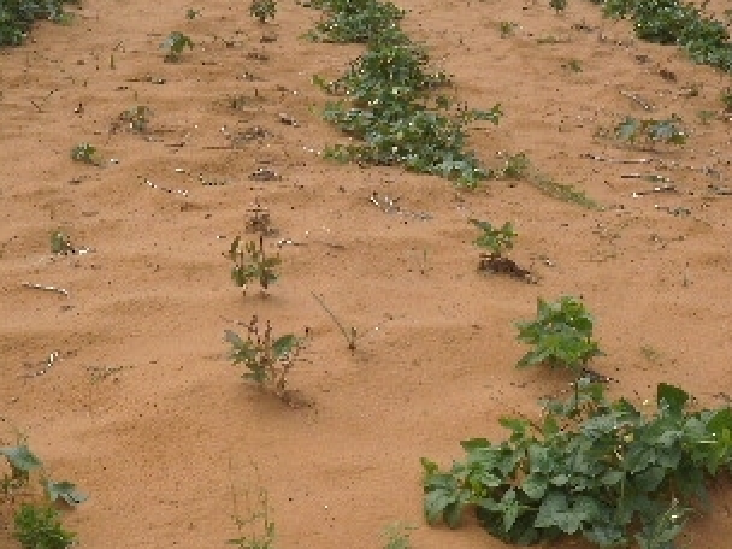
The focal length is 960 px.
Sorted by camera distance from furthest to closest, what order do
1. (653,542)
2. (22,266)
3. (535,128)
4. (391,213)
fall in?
(535,128) → (391,213) → (22,266) → (653,542)

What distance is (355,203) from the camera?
5.15 meters

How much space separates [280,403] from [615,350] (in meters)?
1.41

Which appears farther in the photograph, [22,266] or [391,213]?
[391,213]

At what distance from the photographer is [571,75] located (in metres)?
8.16

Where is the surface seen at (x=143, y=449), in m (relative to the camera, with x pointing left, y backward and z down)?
(0.72, -3.06, 0.57)

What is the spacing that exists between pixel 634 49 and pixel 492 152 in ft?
12.4

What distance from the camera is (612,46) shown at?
30.6 ft

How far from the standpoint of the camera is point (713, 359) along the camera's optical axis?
3847 mm

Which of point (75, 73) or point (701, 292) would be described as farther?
point (75, 73)

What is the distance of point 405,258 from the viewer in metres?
4.56

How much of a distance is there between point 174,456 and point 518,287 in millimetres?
1919

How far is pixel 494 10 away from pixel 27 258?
7.79 meters

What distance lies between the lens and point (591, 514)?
2673 millimetres

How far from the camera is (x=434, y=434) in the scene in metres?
3.27

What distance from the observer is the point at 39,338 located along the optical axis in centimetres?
362

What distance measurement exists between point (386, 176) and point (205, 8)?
5.20 meters

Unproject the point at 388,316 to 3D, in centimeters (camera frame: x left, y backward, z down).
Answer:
(-9, -401, 18)

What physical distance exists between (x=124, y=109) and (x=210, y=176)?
52.8 inches

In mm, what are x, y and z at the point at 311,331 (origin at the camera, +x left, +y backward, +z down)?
(218, -3852, 231)

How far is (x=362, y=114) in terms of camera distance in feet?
20.9

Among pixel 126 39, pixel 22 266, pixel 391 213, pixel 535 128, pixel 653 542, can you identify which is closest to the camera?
pixel 653 542
